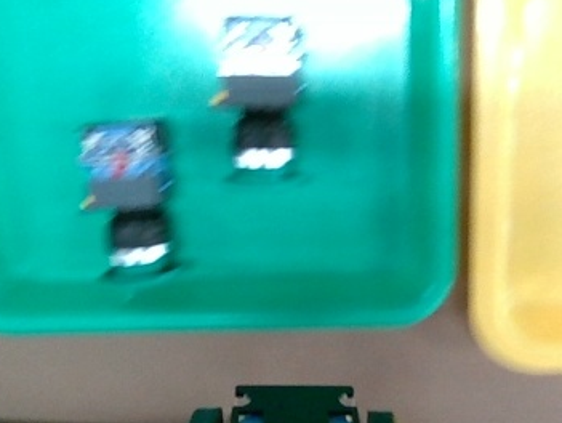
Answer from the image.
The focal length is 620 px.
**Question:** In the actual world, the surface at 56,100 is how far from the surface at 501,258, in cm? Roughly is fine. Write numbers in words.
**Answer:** twenty-three centimetres

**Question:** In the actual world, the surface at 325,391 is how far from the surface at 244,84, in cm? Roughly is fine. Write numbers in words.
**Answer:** fifteen centimetres

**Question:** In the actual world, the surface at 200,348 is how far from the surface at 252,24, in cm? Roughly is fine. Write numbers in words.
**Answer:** seventeen centimetres

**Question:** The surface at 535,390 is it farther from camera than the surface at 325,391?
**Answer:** yep

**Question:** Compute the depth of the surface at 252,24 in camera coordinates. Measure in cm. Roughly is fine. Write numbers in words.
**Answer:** twenty-seven centimetres

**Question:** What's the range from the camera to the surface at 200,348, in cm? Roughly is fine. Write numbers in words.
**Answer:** thirty-four centimetres

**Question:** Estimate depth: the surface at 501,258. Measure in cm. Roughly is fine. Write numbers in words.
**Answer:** twenty-nine centimetres

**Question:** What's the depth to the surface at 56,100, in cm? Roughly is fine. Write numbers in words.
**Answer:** thirty-one centimetres

